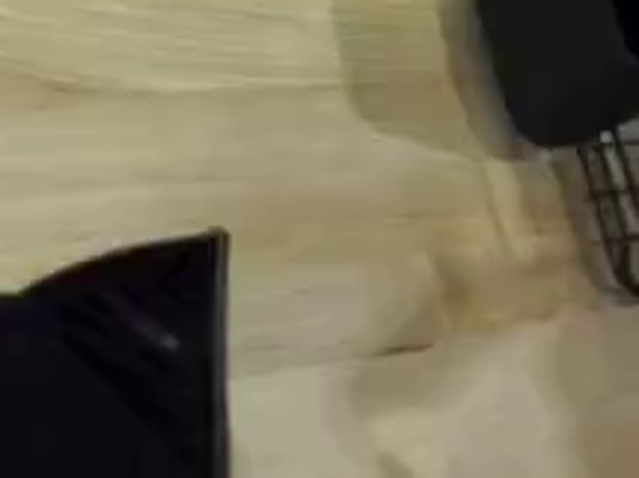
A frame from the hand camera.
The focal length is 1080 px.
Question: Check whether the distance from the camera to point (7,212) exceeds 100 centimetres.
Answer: no

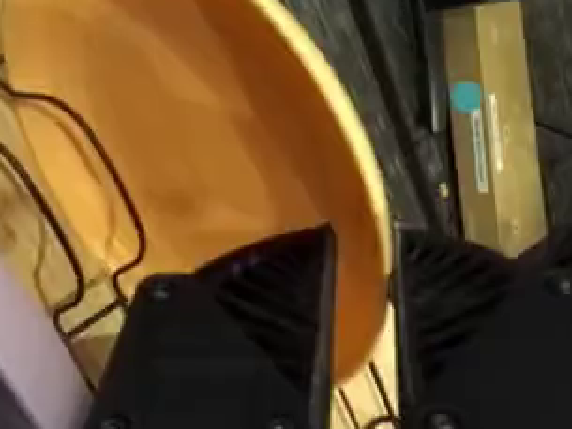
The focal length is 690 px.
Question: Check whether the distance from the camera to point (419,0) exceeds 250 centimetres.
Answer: no

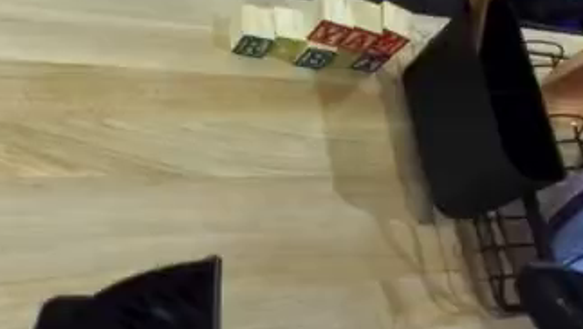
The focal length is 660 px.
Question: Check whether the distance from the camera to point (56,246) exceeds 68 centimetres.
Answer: no

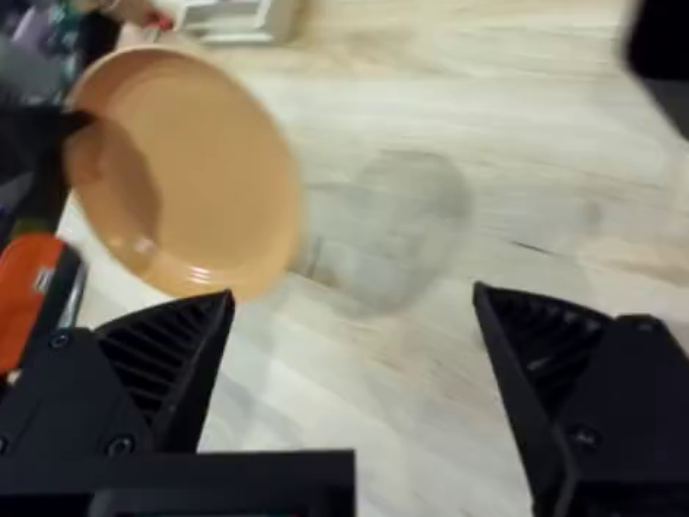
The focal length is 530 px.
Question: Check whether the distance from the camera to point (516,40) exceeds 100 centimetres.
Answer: no

